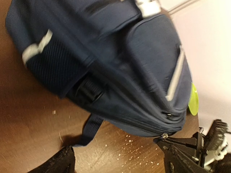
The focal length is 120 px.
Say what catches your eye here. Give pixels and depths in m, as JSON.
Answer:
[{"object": "table", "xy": [25, 118], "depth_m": 0.147}, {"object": "dark strap", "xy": [89, 128], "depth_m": 0.207}, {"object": "student bag", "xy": [119, 65], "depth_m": 0.137}]

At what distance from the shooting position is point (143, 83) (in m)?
0.145

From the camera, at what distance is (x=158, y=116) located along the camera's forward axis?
6.52 inches

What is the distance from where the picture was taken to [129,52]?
132 mm

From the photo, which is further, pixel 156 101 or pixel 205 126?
pixel 205 126

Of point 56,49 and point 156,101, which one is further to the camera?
point 156,101

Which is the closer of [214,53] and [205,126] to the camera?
[214,53]

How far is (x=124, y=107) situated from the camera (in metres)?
0.167

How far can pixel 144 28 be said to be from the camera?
0.160 metres

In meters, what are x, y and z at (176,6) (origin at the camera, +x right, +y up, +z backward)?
(0.346, 0.502, -0.551)

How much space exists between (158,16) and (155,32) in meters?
0.076

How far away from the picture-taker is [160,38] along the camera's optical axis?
190mm

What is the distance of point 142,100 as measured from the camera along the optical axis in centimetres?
15.1

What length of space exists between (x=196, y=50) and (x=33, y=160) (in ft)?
2.544

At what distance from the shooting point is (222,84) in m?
0.466

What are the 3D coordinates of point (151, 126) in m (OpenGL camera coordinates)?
(0.054, -0.058, -0.186)

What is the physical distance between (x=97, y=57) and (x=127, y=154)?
221mm

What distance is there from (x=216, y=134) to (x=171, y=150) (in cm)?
12.1
